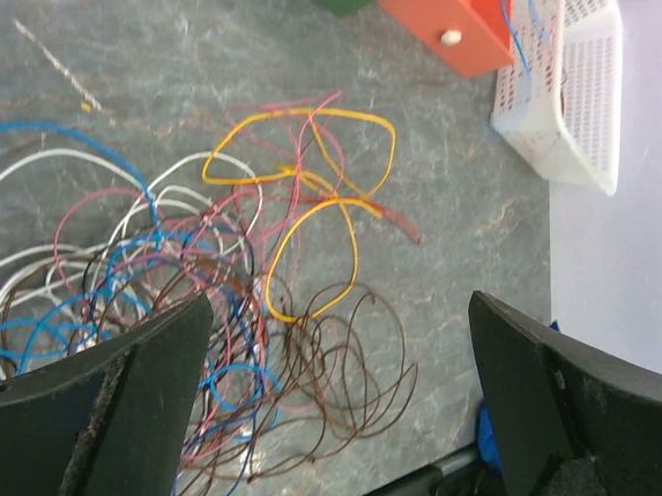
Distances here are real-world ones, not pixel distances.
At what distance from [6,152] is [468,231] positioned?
47.4 cm

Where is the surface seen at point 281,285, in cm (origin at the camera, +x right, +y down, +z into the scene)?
(-3.9, 2.9, 35.7)

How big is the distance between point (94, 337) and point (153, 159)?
0.114 metres

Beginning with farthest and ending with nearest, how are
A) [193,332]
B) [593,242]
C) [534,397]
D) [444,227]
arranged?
[593,242] > [444,227] > [193,332] > [534,397]

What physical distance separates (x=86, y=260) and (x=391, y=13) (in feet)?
1.259

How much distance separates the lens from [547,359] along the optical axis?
9.2cm

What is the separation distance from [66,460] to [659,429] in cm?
8.8

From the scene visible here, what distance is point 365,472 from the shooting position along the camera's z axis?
418 mm

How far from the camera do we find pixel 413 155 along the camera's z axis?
0.489 meters

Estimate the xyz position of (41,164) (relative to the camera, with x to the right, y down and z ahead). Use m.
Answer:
(-0.158, -0.046, 0.250)

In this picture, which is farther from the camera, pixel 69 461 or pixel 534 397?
pixel 534 397

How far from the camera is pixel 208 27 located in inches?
12.75

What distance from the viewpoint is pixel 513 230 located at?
65.9 cm

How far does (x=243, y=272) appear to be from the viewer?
33.1cm

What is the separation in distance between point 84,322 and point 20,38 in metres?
0.157

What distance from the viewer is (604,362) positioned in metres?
0.086

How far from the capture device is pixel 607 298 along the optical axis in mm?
724

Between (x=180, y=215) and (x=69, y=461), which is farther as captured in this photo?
(x=180, y=215)

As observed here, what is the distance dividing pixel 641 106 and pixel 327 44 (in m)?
0.595

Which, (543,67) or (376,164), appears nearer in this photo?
(376,164)

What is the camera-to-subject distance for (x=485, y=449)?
544 millimetres

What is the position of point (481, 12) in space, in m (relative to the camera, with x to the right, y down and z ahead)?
(0.192, -0.302, 0.569)

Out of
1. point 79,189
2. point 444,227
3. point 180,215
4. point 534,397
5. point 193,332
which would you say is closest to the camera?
point 534,397
